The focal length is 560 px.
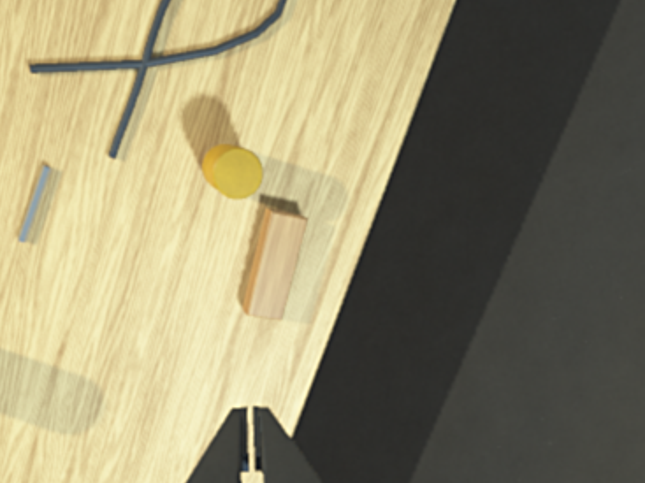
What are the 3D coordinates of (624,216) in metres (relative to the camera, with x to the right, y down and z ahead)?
(0.284, -0.021, 0.577)

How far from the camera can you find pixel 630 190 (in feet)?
1.907

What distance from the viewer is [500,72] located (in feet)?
2.688

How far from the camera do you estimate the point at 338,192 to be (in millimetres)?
451

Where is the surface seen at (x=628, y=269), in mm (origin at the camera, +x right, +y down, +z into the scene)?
(279, 28, 555)

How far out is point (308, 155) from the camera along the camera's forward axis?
436 millimetres

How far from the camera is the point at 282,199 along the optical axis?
435mm

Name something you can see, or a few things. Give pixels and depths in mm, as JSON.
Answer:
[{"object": "cylinder", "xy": [232, 171], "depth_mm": 369}, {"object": "block", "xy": [275, 264], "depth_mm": 426}]

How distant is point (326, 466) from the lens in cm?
91.6

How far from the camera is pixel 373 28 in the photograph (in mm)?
433

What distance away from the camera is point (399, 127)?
18.02 inches
